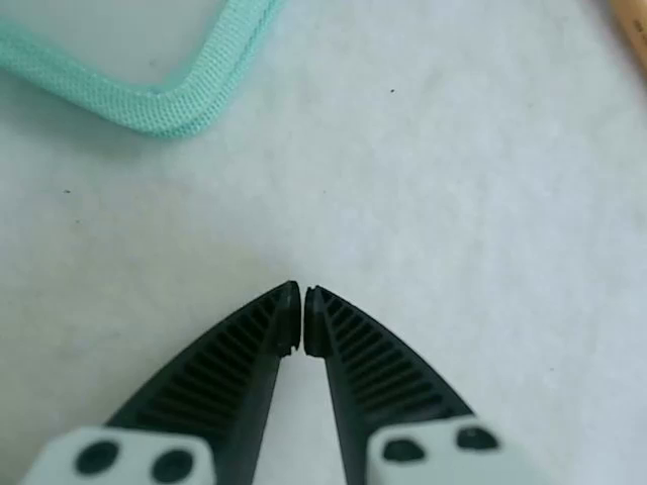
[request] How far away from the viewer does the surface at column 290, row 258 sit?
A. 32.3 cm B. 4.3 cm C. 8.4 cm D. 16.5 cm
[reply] D
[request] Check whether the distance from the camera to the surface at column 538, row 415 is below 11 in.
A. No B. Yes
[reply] B
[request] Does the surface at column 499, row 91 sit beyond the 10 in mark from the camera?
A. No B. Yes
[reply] A
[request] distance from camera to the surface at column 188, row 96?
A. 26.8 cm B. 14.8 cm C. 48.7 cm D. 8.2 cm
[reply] B
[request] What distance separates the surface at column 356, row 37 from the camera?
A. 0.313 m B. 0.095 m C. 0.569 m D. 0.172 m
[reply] D
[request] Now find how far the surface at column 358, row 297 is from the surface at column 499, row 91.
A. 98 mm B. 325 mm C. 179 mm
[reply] A
